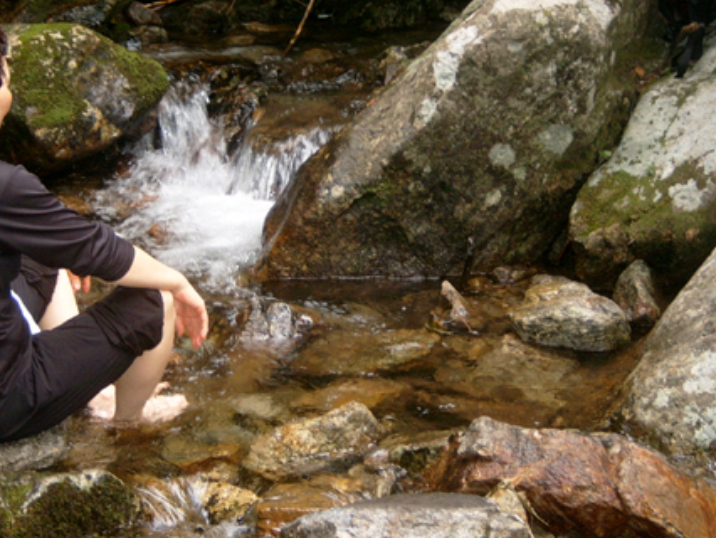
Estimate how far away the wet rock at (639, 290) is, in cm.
415.2
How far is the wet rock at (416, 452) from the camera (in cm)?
292.4
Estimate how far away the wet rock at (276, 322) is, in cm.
410.2
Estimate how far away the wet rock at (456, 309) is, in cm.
418.8
